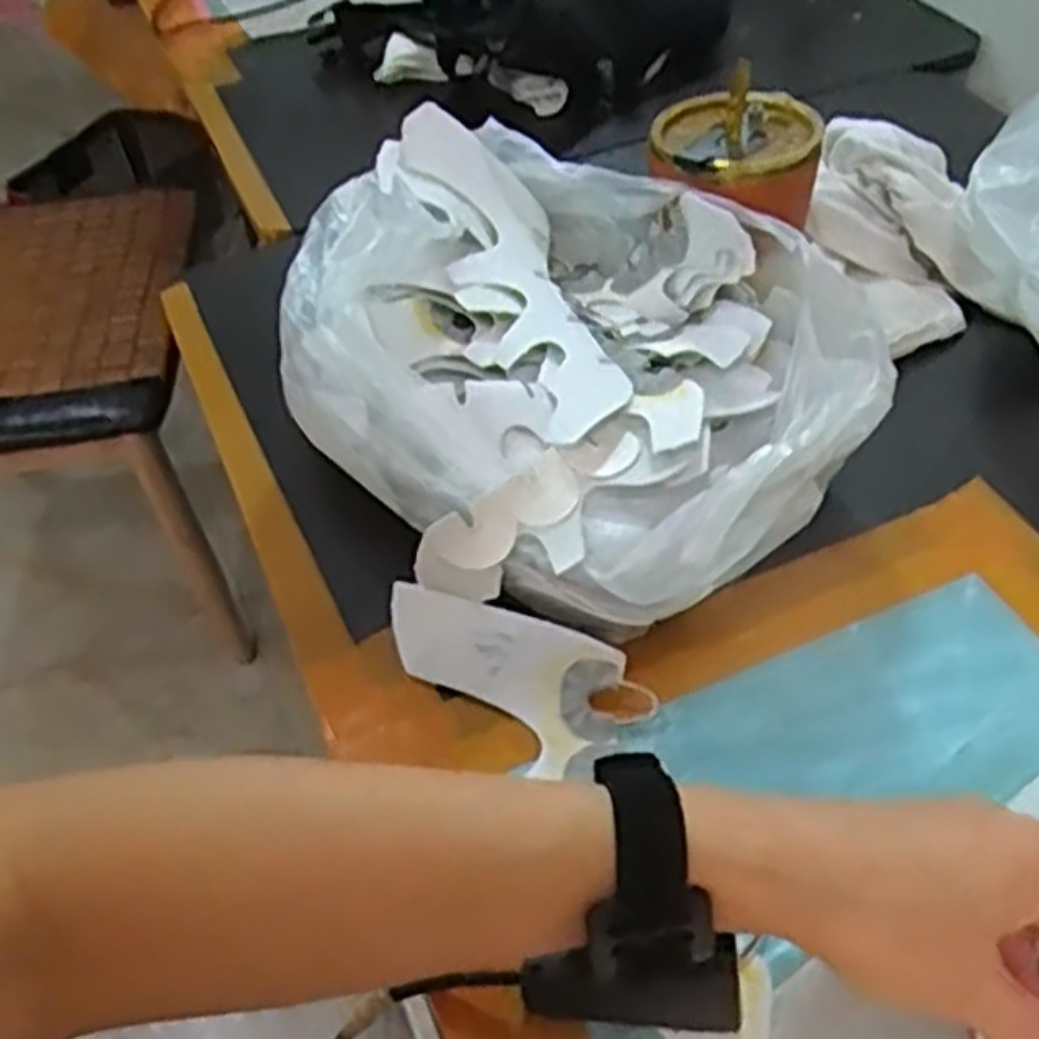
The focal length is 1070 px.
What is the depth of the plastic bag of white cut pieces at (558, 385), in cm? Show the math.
Opposite edges: (334, 189), (809, 521)
Physical span ~ 27.7 cm
Span in the image = sqrt((809 - 334)**2 + (521 - 189)**2) = 580 px
Distance from the camera = focal length * physical span / span in the image = 1070 * 27.7 / 580 = 51.1 cm
